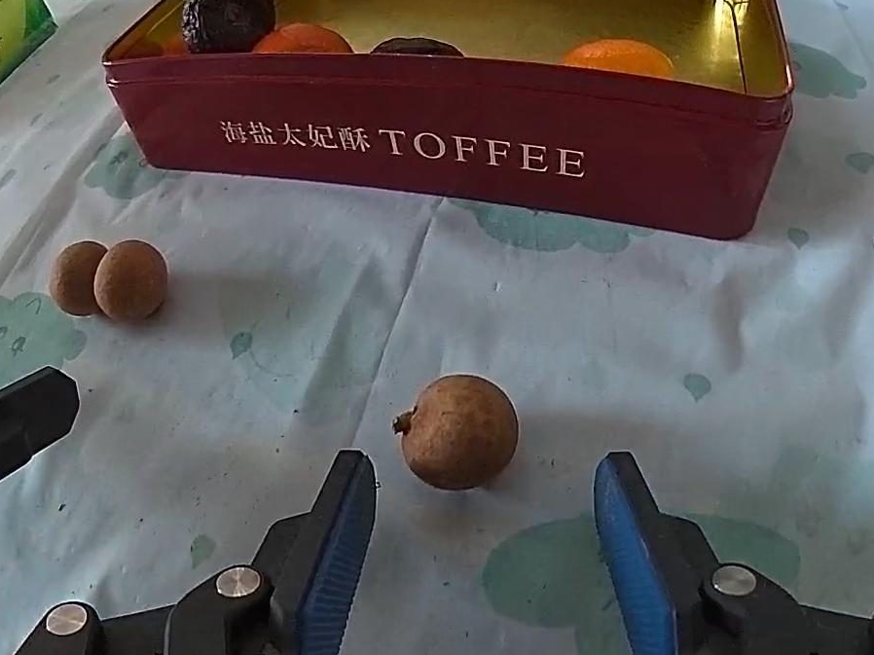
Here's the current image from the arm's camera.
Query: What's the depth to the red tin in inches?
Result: ~6.6 inches
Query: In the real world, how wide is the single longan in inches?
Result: ~1.0 inches
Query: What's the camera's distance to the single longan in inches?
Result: ~4.7 inches
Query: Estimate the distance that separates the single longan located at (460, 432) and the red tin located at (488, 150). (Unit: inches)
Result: ~3.4 inches
